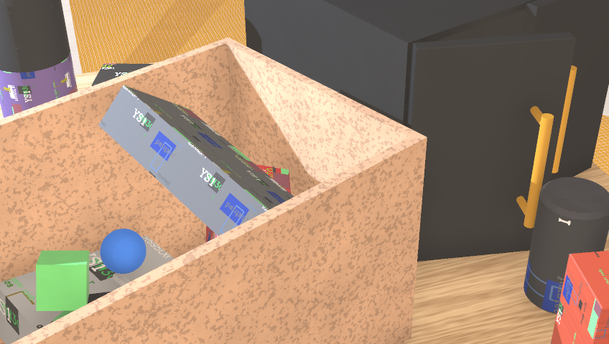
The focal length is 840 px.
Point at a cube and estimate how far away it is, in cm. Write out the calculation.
Location: (62, 280)
Opposite edges: (62, 251), (62, 310)
Apparent size = 310 - 251 = 59 px
Actual size ≈ 5.0 cm
Depth = focal length · actual size / apparent size = 840 · 5.0 / 59 = 71.2 cm
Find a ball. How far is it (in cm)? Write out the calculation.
Location: (123, 251)
Opposite edges: (100, 251), (146, 251)
Apparent size = 146 - 100 = 46 px
Actual size ≈ 3.9 cm
Depth = focal length · actual size / apparent size = 840 · 3.9 / 46 = 71.2 cm
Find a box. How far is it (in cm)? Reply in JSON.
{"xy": [192, 160], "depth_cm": 66.2}
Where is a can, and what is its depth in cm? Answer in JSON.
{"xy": [562, 233], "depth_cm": 75.9}
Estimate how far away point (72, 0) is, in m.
3.498
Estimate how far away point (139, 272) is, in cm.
77.3
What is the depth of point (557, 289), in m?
0.792
